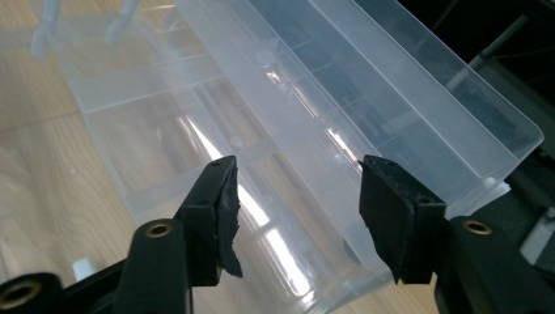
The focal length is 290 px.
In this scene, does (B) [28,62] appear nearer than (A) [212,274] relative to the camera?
No

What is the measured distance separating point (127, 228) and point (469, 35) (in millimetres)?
1941

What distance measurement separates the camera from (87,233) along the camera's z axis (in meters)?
0.257

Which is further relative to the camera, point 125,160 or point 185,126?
point 185,126

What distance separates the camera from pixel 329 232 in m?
0.318

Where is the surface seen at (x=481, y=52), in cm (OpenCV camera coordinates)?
(87.5, -44.6, 121.0)

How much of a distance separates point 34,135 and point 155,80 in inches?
5.55

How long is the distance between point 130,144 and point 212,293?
7.11 inches

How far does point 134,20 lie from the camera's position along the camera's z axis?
410 millimetres

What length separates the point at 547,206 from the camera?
1402 millimetres

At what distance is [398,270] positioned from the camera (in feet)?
0.251

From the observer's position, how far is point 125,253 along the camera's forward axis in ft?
0.841

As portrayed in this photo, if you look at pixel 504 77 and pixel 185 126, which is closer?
pixel 185 126

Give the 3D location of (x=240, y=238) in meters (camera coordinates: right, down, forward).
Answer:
(-0.037, 0.083, 0.289)

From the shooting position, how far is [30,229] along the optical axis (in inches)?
9.75

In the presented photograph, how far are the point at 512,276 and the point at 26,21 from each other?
1.688ft

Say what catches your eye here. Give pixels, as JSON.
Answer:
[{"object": "clear plastic storage box", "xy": [261, 215]}]

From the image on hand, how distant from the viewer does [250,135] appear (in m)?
0.356
